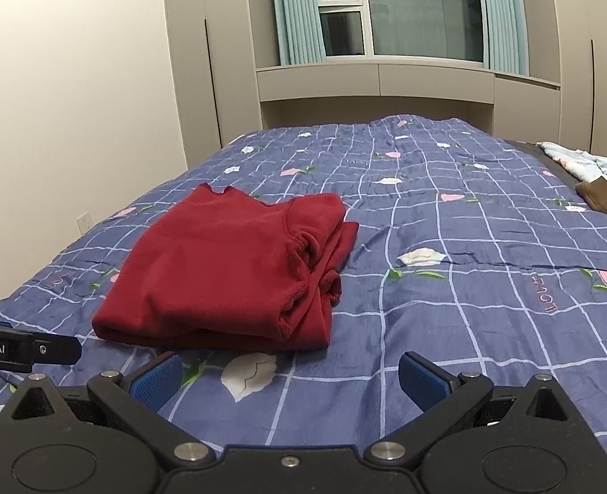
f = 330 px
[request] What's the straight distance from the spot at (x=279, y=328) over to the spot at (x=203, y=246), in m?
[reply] 0.131 metres
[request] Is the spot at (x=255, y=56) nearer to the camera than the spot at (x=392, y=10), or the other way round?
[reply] the spot at (x=255, y=56)
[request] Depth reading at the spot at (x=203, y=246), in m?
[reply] 0.300 metres
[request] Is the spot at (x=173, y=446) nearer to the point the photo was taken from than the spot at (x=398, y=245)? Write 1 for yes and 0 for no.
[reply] 1
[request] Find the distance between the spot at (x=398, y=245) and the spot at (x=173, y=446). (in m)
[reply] 0.370 metres
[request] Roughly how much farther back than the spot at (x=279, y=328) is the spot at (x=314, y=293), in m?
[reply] 0.039 metres
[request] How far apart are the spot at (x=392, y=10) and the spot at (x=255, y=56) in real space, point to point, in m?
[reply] 1.229 metres
